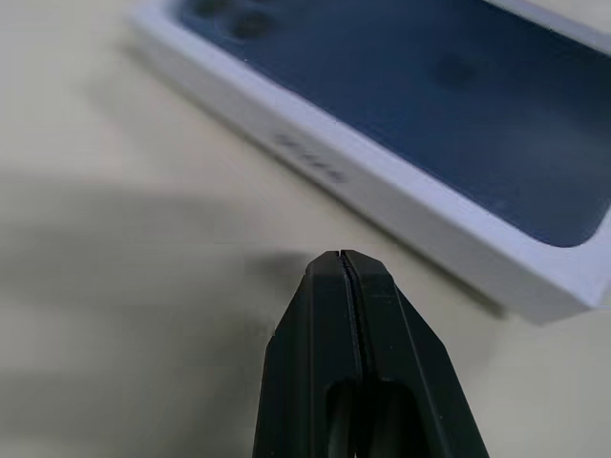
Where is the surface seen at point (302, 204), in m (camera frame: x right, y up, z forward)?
(-0.001, 0.008, 0.122)

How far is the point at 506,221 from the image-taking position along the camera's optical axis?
0.291 ft

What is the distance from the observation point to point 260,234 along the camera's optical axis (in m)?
0.117

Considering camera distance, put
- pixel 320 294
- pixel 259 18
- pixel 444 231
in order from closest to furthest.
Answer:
pixel 320 294, pixel 444 231, pixel 259 18

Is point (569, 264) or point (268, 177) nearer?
point (569, 264)

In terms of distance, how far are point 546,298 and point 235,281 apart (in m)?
0.082

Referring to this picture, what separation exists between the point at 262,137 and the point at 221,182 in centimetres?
2.0

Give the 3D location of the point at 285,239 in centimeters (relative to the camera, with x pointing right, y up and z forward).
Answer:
(-0.6, -0.3, 11.7)

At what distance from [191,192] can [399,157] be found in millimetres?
66

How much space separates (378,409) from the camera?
0.059 metres

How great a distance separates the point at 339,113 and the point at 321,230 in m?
0.036

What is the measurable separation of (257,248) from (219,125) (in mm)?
48

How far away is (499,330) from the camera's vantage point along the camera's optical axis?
112mm

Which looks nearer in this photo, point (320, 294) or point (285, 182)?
point (320, 294)

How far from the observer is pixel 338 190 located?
11.5 centimetres

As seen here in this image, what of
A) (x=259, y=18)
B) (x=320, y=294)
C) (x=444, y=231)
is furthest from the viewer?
(x=259, y=18)

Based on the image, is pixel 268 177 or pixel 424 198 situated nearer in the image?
pixel 424 198

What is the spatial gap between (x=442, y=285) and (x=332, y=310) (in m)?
0.057

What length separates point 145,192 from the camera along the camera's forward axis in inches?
4.72

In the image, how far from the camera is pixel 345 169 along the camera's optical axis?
4.05 inches

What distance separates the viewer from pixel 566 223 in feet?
0.298

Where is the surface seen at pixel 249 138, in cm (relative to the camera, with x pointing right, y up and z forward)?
(-2.0, 3.2, 13.1)

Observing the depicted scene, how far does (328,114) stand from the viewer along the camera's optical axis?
103 mm
